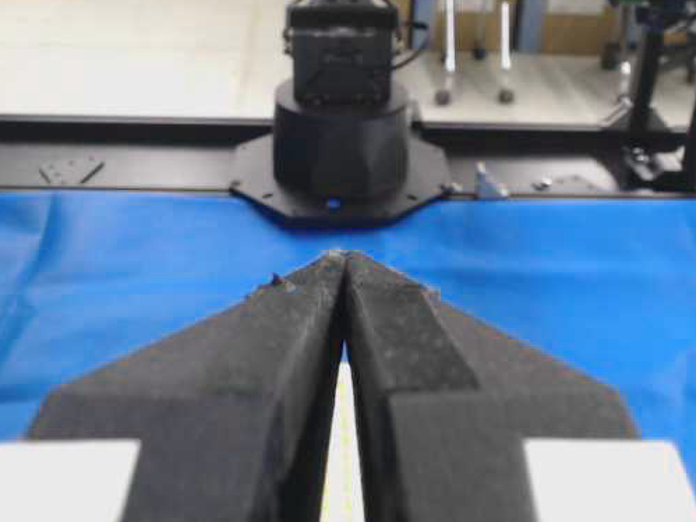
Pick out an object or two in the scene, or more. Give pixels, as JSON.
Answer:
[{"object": "towel", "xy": [346, 473]}]

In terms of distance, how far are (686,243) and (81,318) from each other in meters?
0.668

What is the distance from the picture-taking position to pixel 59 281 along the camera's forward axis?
25.86 inches

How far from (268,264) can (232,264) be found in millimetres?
28

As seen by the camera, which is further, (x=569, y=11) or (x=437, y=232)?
(x=569, y=11)

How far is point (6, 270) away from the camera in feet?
2.186

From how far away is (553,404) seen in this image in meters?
0.065

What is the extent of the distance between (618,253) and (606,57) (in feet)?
8.749

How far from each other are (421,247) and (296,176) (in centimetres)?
12.2

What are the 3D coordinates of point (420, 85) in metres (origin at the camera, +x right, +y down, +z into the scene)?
(0.241, -0.582, 2.945)

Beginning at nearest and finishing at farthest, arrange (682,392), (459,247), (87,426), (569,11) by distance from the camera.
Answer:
(87,426) → (682,392) → (459,247) → (569,11)

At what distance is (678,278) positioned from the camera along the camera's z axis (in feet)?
2.234

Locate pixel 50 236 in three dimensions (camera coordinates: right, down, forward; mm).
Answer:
(-236, -19, 702)

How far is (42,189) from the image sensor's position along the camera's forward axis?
764mm

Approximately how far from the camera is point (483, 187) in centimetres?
76.9

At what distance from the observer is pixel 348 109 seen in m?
0.703

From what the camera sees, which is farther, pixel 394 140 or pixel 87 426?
pixel 394 140

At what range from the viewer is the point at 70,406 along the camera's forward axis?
0.065 meters
